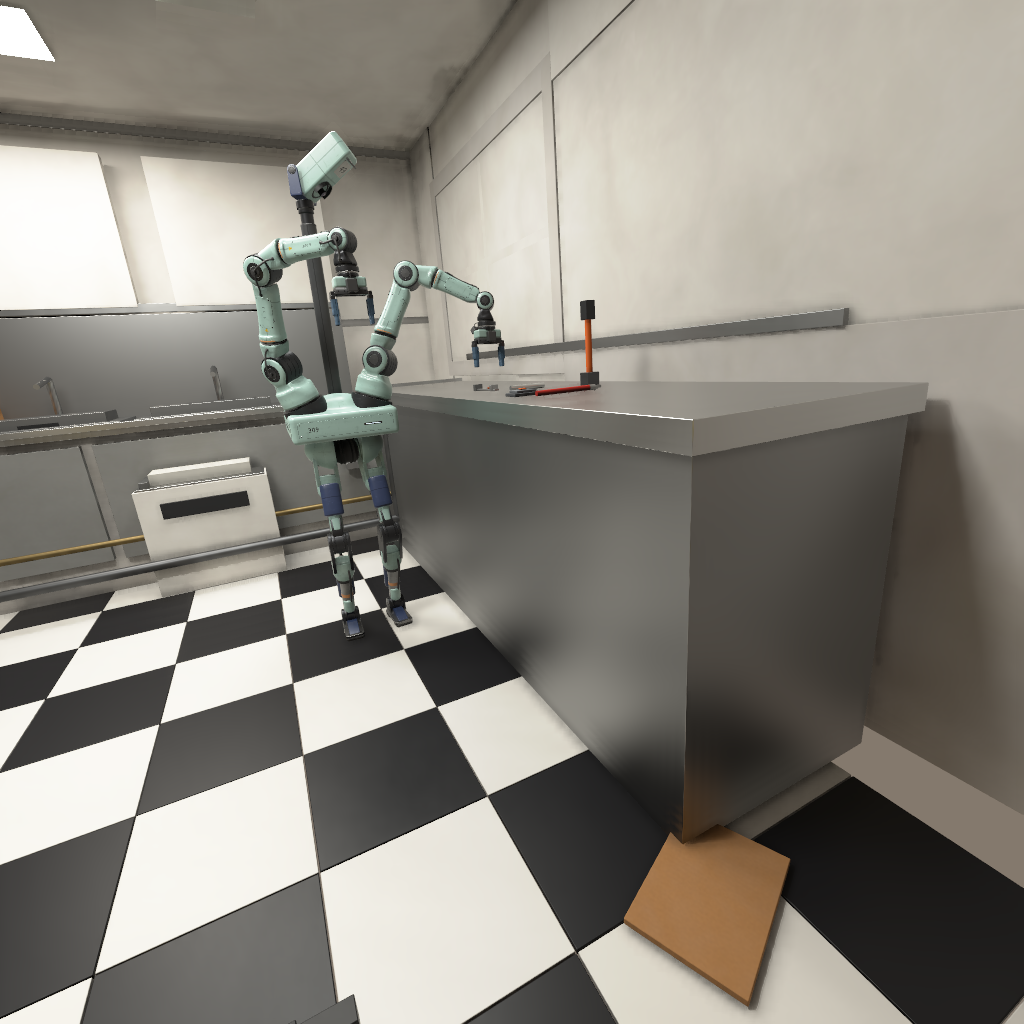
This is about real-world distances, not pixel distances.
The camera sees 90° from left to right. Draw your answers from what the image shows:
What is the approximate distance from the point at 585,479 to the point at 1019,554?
34.74 inches

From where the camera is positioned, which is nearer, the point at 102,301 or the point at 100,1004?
the point at 100,1004

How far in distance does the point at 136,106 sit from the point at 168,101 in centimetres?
19.2

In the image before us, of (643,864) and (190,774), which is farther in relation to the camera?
(190,774)

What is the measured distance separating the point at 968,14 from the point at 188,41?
2.907 metres

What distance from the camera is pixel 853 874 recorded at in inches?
40.21

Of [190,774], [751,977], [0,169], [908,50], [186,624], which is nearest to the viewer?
[751,977]

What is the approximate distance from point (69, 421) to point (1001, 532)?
3.685 m

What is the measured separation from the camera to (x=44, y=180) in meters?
2.773

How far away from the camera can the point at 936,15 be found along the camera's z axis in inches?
39.35

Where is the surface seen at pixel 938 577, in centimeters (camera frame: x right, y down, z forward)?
(97.6, 15.0, 117.4)

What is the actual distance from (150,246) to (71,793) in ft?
10.303

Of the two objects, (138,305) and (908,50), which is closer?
(908,50)

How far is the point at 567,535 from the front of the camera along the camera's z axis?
4.187 feet

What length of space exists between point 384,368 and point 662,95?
4.140 ft

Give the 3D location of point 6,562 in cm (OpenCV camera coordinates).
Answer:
(-229.9, 23.0, 233.2)

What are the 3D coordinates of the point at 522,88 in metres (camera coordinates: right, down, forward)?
(0.046, -1.873, 2.268)

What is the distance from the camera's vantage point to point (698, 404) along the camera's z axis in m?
1.004

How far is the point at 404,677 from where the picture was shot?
1.788 m

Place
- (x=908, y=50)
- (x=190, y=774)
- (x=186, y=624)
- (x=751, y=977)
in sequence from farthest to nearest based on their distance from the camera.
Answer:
1. (x=186, y=624)
2. (x=190, y=774)
3. (x=908, y=50)
4. (x=751, y=977)

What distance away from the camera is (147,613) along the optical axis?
2456 millimetres

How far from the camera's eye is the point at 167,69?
2484mm

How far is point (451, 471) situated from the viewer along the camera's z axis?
1997 mm
